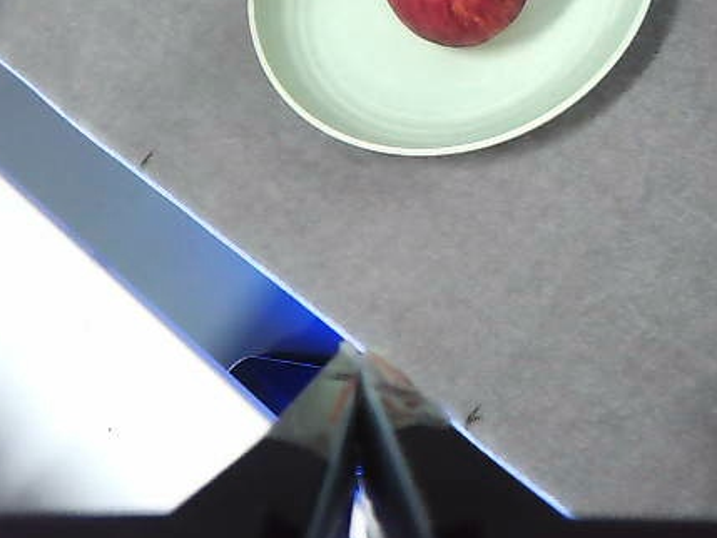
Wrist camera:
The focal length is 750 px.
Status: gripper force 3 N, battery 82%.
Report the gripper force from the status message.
3 N
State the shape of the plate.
Round, partly out of view
Length of the straight line joining the green plate at x=348, y=42 and the spot at x=624, y=361 (centimetres)? Leave out the unit.
21
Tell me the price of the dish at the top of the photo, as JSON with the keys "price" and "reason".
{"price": null, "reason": "The price can't be told from the photo."}
From the camera, how far is the green plate at x=348, y=42 (centimetres)? Leave out the unit.
39
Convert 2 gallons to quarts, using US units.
8 quarts
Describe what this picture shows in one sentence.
A pale green plate with a red, rounded object on it sits on a grey surface, with a blurry gripper at the bottom and a bluish strip and a bright white area to the left.
